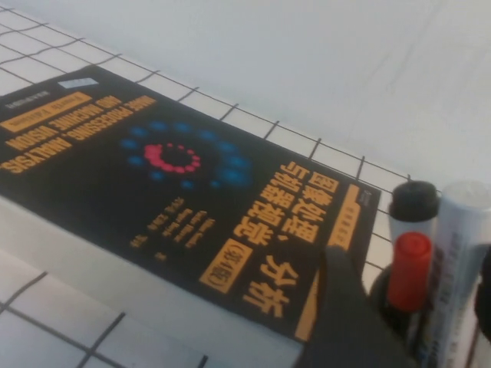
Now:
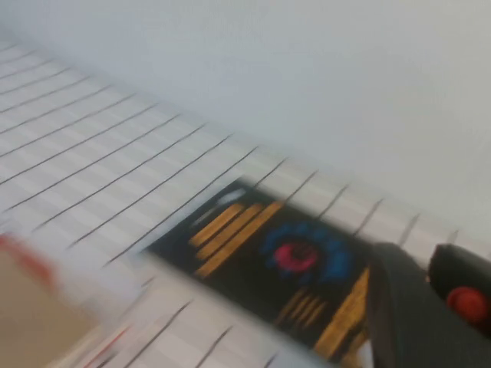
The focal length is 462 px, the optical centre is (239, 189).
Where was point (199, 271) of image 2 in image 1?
[11, 164]
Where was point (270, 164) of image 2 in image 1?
[139, 71]
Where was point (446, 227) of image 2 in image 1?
[357, 152]
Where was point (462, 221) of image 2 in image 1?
[375, 144]
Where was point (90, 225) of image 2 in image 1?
out of view
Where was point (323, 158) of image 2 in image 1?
[209, 66]
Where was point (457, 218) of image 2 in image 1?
[370, 140]
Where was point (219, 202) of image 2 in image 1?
[58, 87]
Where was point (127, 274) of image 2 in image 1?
out of view
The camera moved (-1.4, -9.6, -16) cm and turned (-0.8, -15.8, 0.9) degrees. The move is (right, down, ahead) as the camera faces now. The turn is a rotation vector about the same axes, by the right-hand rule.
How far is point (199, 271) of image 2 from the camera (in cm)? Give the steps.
In image 1: (11, 164)
Lens distortion: small
With the camera's turn undone = (11, 164) rotated by (0.8, 15.8, -0.9) degrees = (153, 162)
Parallax in y = 162 − 271 = -109 px
Pixels from centre = 162 − 189 = -27 px
Depth = (focal length × move down − pixels from centre × move ahead) ÷ parallax = (462 × (-9.6) − (-27) × (-16)) ÷ (-109) = (-4435.2 − 432) ÷ (-109) = -4867.2 ÷ (-109) = 44.7 cm
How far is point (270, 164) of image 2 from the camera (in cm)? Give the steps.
In image 1: (139, 71)
Lens distortion: small
With the camera's turn undone = (139, 71) rotated by (0.8, 15.8, -0.9) degrees = (266, 67)
Parallax in y = 67 − 164 = -97 px
Pixels from centre = 67 − 189 = -122 px
Depth = (focal length × move down − pixels from centre × move ahead) ÷ parallax = (462 × (-9.6) − (-122) × (-16)) ÷ (-97) = (-4435.2 − 1952) ÷ (-97) = -6387.2 ÷ (-97) = 65.8 cm
